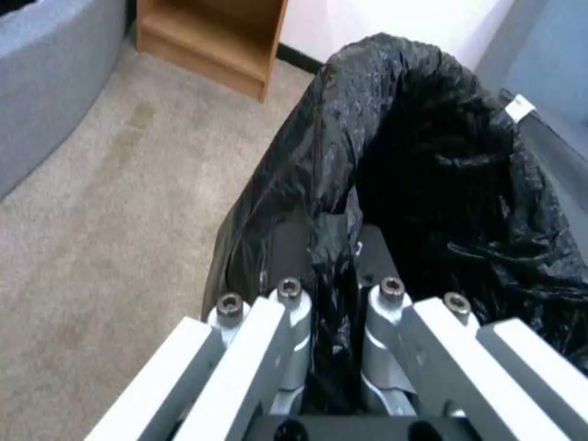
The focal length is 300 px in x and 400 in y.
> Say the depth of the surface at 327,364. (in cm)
10.0 cm
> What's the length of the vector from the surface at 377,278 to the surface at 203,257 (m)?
0.516 m
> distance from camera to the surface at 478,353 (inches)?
2.5 in
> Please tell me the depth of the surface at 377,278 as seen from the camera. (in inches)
3.8 in
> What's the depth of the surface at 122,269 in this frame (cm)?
49.9 cm
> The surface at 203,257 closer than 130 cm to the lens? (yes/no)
yes
